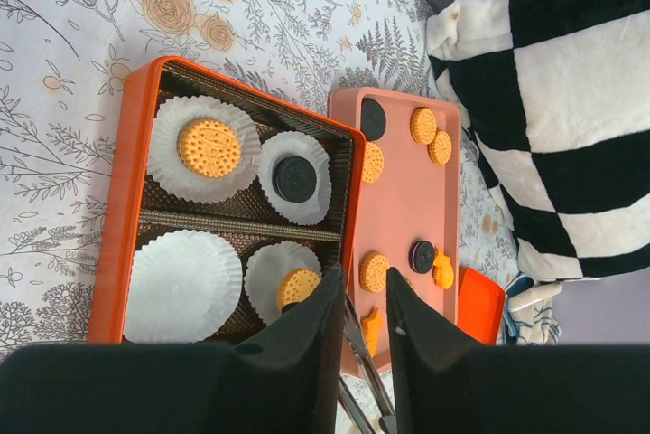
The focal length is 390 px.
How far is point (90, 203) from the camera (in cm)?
26.9
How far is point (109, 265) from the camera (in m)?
0.256
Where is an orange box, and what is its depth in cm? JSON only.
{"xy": [148, 212], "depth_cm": 25.2}
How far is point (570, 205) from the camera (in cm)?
62.6
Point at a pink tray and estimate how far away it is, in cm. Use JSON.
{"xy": [408, 203], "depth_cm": 52.6}
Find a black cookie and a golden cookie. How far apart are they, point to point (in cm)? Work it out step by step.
Black cookie: pixel (294, 176), depth ≈ 37.9 cm
Golden cookie: pixel (208, 145), depth ≈ 31.3 cm
Difference in the image plane ≈ 6.0 cm
Depth difference = 37.9 - 31.3 = 6.6 cm
Straight-line distance = sqrt(difference in the image plane^2 + depth difference^2) = sqrt(6.0^2 + 6.6^2) = 8.9 cm
